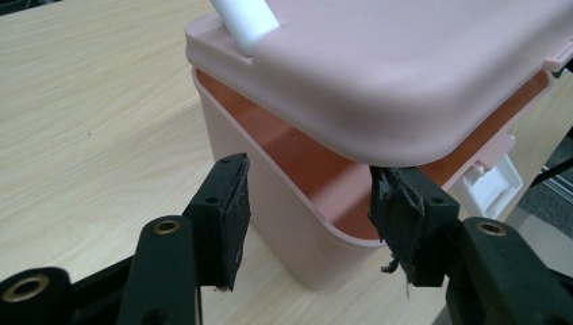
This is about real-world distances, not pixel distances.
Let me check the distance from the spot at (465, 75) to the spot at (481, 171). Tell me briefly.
99 mm
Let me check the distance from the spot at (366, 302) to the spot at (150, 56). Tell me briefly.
370 mm
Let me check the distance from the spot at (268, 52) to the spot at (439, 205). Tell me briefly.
76 mm
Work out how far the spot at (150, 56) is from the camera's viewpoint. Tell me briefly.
Maybe 373 mm.
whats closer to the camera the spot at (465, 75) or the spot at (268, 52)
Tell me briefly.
I'd say the spot at (465, 75).
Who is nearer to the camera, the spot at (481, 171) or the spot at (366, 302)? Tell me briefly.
Closer: the spot at (481, 171)
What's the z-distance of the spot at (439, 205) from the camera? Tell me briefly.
It's about 72 mm away.
